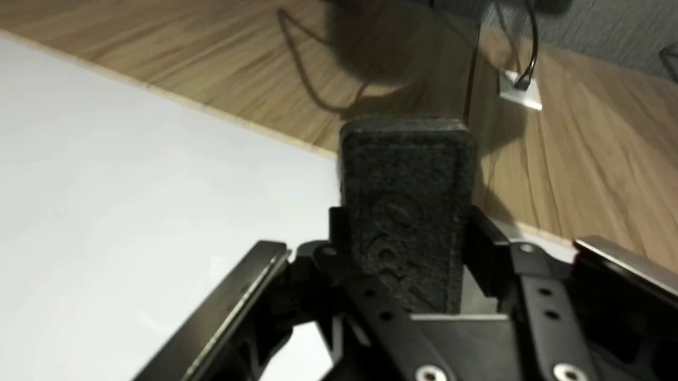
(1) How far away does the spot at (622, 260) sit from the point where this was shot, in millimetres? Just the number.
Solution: 117
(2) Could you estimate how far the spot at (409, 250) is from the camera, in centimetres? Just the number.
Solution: 16.1
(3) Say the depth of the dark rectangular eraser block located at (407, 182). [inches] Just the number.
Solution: 6.2
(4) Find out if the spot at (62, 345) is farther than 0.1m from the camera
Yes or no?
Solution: Yes
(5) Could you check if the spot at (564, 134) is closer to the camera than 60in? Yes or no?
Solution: Yes
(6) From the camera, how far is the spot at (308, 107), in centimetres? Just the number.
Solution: 58.2
